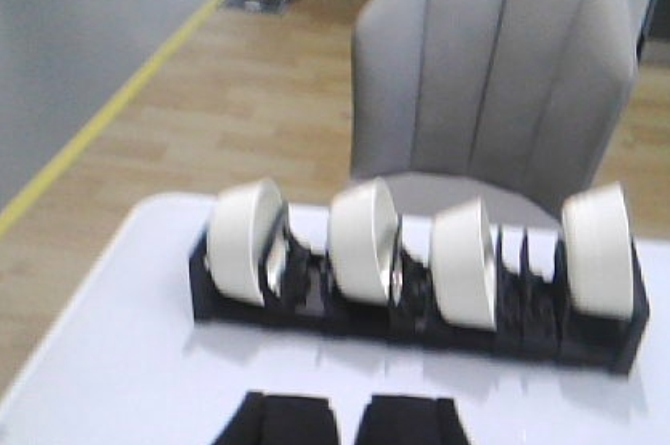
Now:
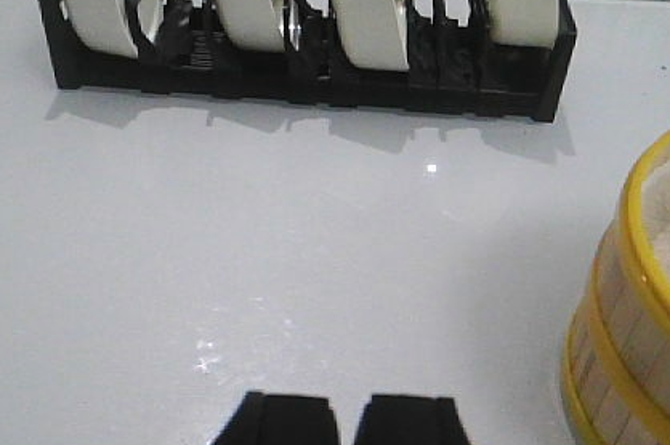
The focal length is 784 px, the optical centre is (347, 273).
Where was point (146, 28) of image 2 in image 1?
[272, 280]
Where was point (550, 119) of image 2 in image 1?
[626, 373]
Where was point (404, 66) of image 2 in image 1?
[491, 326]
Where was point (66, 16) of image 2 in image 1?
[207, 269]
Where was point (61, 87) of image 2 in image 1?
[197, 318]
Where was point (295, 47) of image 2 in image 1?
[396, 301]
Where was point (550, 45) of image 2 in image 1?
[626, 319]
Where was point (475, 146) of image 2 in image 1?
[553, 399]
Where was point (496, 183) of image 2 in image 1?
[572, 442]
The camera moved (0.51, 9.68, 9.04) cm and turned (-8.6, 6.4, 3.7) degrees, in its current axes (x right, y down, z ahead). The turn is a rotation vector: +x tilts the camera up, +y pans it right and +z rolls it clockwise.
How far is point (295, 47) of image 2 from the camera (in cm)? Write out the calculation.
Same point in image 1: (396, 301)
Lens distortion: small
Without the rotation = (396, 301) rotated by (8.6, -6.4, -3.7) degrees = (306, 182)
Shift in y = 182 - 47 = 135 px
Pixels from centre = 182 - 273 = -91 px
Depth = (focal length × move down - pixels from centre × move ahead) / shift = (784 × 9.68 - (-91) × 9.04) / 135 = (7589.12 - (-822.64)) / 135 = 8411.76 / 135 = 62.3 cm
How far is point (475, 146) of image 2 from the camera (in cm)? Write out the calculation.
Same point in image 1: (553, 399)
Lens distortion: small
Without the rotation = (553, 399) rotated by (8.6, -6.4, -3.7) degrees = (463, 268)
Shift in y = 268 - 146 = 122 px
Pixels from centre = 268 - 273 = -5 px
Depth = (focal length × move down - pixels from centre × move ahead) / shift = (784 × 9.68 - (-5) × 9.04) / 122 = (7589.12 - (-45.2)) / 122 = 7634.32 / 122 = 62.6 cm
